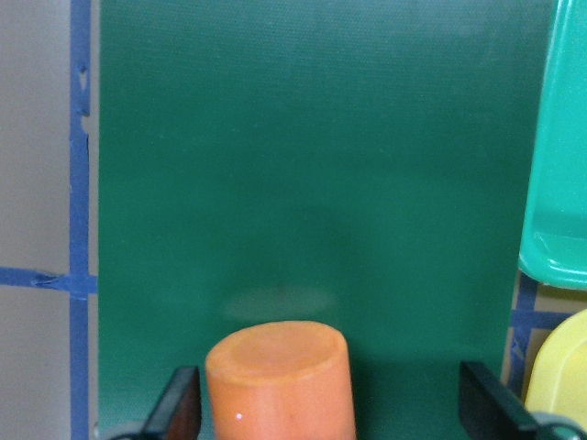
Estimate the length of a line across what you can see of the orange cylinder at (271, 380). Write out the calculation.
Actual size ~ 4.4 cm
Edge pixels: (207, 380), (349, 380)
Size in pixels = 349 - 207 = 142 px
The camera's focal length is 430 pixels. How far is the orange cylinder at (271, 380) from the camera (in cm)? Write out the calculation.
Depth = focal length * actual size / size in pixels = 430 * 4.4 / 142 = 13.3 cm
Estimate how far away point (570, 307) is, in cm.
22.3
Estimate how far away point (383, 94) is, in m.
0.143
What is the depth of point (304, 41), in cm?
14.1
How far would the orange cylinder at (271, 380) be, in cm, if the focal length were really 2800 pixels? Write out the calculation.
Depth = focal length * actual size / size in pixels = 2800 * 4.4 / 142 = 86.8 cm
